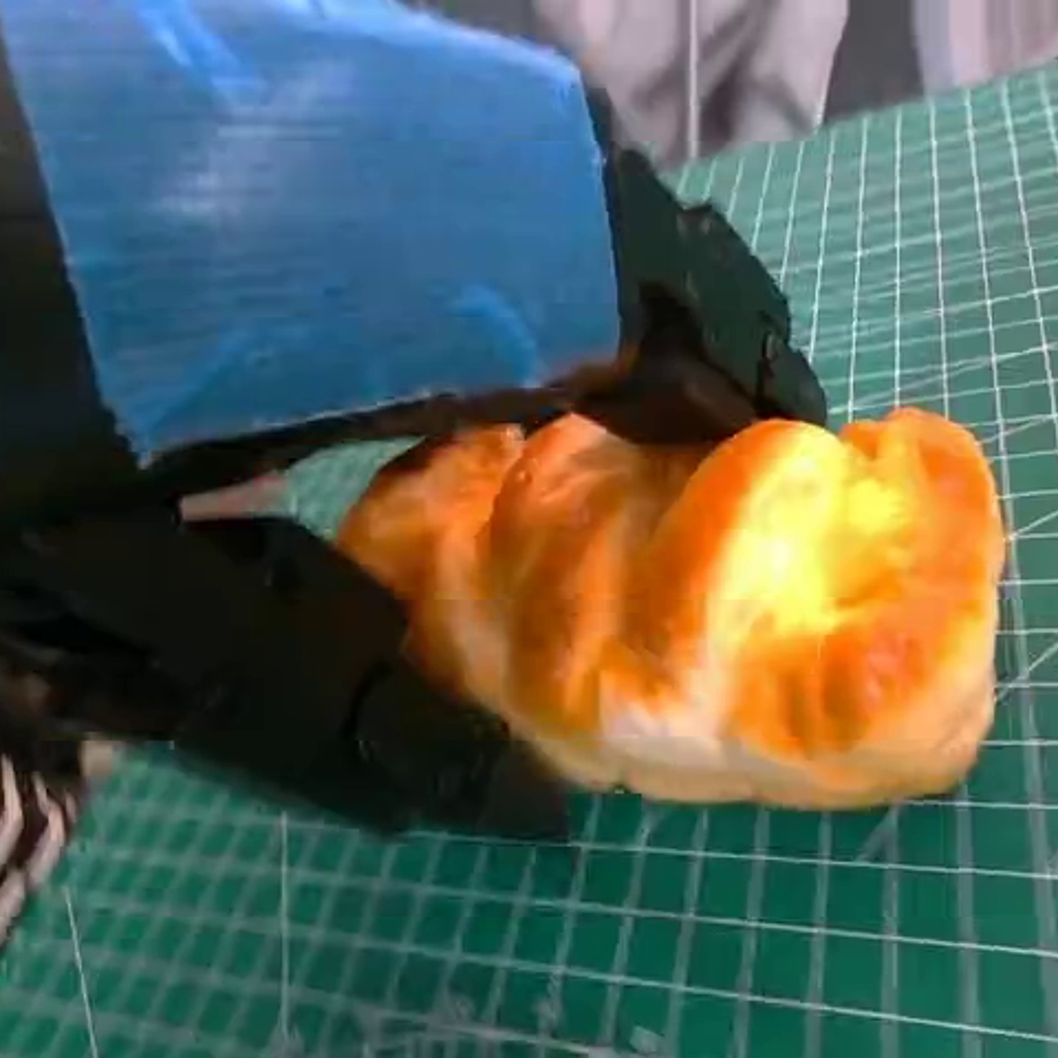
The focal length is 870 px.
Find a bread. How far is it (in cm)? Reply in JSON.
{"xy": [746, 618], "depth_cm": 11.2}
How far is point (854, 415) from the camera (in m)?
0.184
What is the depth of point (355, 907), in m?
0.153
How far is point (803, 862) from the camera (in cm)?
12.7
